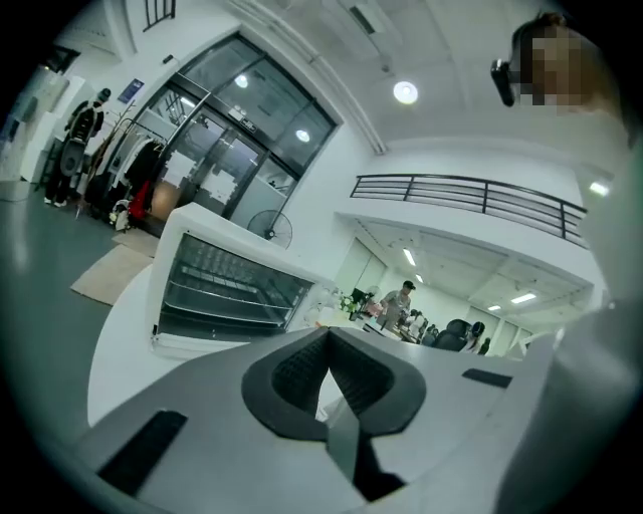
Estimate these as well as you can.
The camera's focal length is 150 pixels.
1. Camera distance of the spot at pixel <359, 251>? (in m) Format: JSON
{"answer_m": 5.176}
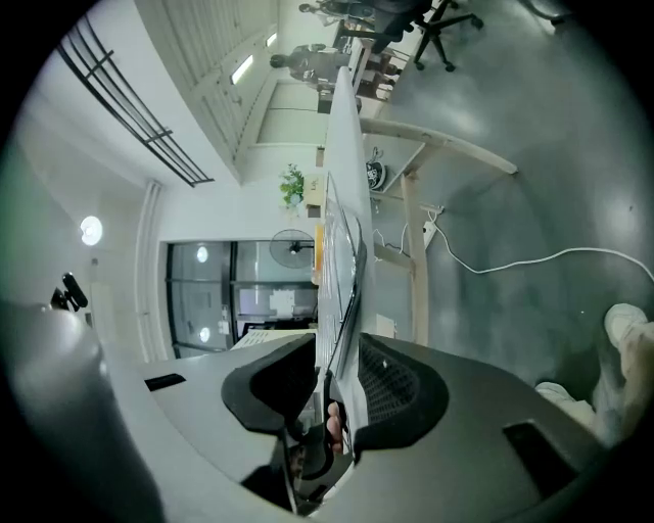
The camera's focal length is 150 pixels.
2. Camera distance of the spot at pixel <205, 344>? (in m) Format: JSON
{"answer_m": 2.669}
